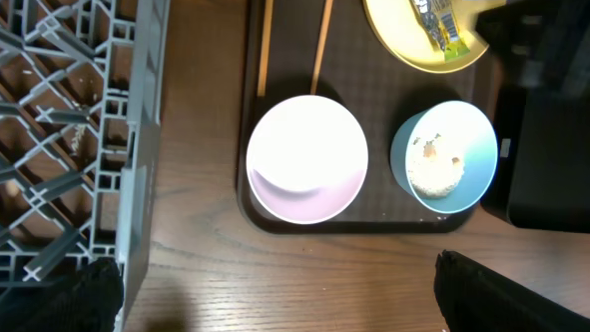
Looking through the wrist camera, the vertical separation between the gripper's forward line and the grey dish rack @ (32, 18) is 0.059 meters up.
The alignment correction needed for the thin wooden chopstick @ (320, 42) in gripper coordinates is 0.050 meters to the right and 0.031 meters up.
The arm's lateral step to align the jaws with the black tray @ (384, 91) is 0.126 meters to the right.
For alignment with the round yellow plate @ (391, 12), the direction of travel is right.
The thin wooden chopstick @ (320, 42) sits 0.295 meters from the gripper's fingertips.
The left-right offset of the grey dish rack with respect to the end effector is 0.200 meters to the left.
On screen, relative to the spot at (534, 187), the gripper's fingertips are lower.
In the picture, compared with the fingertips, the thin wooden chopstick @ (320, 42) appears higher.
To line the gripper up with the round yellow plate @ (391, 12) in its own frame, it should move 0.132 meters to the right and 0.059 meters up.
